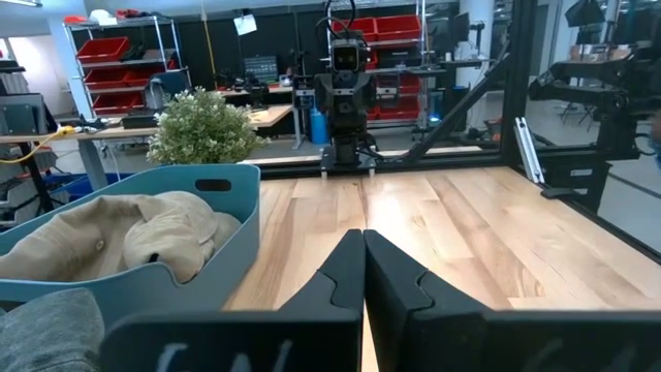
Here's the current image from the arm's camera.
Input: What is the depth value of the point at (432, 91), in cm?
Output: That's 398.5 centimeters.
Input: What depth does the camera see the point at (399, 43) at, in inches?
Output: I'd say 157.4 inches.
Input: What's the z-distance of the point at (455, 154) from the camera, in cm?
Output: Looks like 79.0 centimeters.
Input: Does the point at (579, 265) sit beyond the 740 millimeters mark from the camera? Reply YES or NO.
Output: NO
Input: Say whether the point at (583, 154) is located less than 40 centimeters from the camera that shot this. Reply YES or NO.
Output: NO
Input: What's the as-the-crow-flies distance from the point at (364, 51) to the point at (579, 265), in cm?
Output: Close to 45.6 centimeters.
